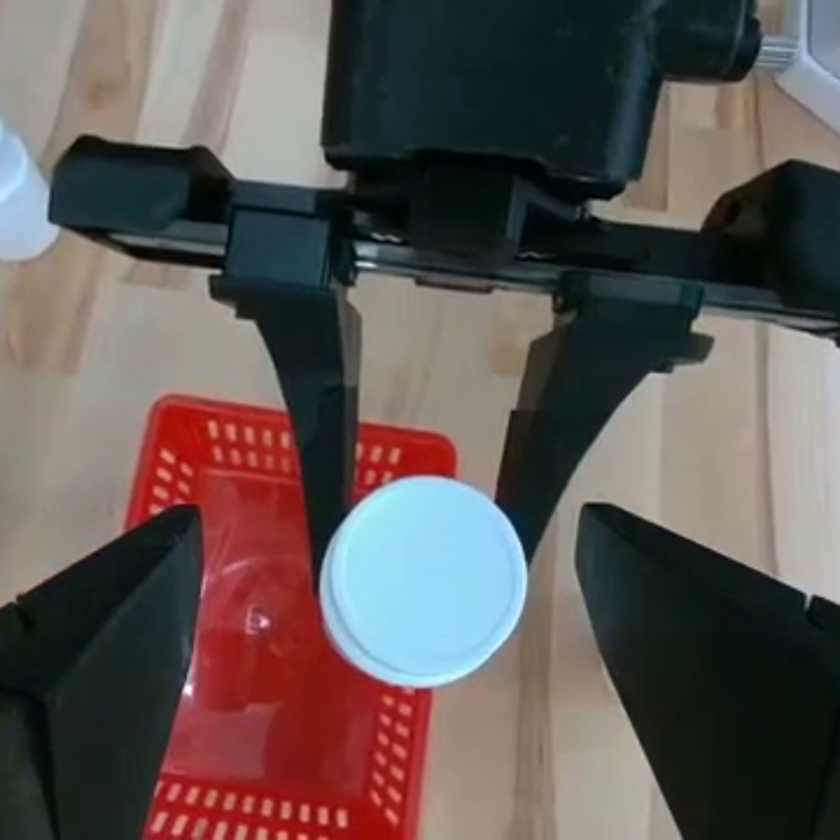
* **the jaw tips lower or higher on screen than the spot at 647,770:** higher
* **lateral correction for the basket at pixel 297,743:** left
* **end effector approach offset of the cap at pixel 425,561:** 0.023 m
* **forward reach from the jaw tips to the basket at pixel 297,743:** 0.140 m
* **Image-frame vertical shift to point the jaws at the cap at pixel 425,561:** down
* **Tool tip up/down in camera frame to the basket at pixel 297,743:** down
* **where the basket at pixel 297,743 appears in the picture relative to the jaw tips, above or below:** below
